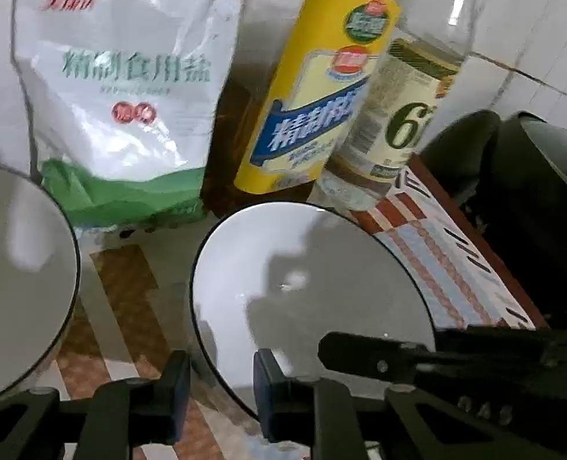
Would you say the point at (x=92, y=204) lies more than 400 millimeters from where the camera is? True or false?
false
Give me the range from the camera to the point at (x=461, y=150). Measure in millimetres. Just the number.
464
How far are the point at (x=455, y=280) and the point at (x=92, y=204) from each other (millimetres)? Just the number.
274
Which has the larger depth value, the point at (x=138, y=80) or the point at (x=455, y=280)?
point at (x=455, y=280)
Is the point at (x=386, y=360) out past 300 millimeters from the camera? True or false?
false
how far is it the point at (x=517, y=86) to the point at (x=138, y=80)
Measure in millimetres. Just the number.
520
